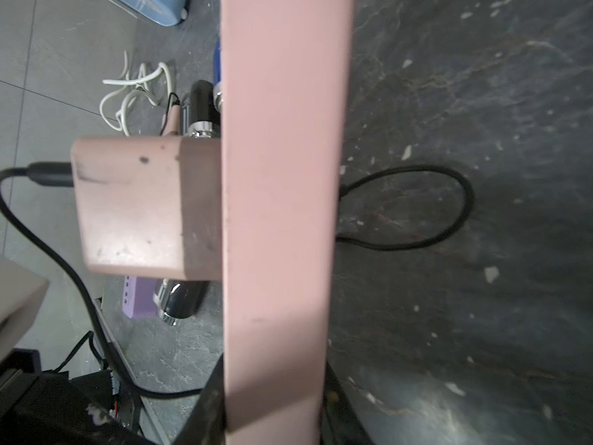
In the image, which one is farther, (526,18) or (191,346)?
(191,346)

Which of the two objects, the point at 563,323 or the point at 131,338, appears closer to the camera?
the point at 563,323

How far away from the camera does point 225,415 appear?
0.072 m

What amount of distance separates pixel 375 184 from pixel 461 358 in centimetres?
8.4

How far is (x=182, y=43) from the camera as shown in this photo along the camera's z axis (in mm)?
346

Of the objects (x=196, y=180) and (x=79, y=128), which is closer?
(x=196, y=180)

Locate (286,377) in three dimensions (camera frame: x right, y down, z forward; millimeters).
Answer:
(-3, 39, 68)

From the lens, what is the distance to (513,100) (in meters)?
0.109

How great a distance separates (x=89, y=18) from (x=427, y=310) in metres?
0.880

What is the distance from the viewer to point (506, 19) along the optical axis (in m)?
0.113

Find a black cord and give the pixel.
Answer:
[49,175]

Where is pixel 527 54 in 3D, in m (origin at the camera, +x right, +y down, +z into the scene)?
(0.092, -0.063, 0.107)

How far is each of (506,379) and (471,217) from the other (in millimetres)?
59

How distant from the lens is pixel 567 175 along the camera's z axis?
0.096 metres

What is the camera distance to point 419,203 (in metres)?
0.127

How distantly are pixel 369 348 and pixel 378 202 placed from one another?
7.3 centimetres

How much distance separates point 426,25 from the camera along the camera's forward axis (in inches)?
5.25

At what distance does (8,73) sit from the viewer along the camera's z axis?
1.570 ft
